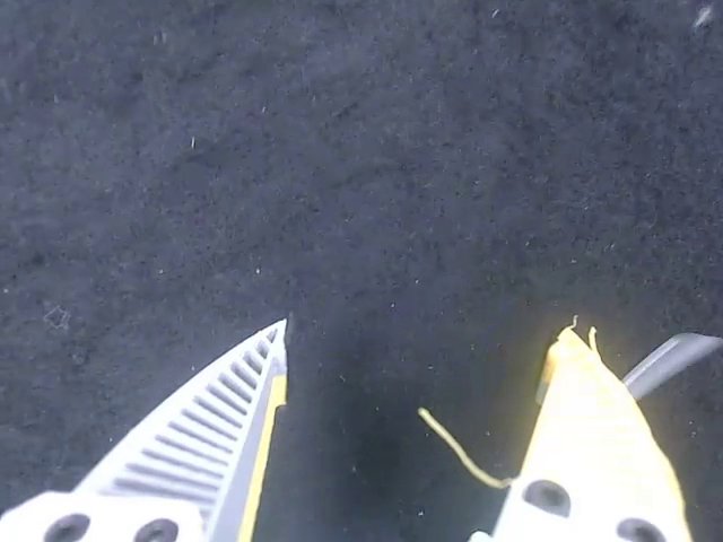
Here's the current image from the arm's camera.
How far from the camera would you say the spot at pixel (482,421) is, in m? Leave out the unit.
0.179
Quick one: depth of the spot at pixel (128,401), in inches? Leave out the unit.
6.4
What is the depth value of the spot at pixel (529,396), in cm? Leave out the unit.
18.1
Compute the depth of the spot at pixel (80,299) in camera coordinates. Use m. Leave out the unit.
0.160
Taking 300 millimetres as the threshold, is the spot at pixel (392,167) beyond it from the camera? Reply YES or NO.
NO
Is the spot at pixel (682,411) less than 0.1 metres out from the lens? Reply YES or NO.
NO
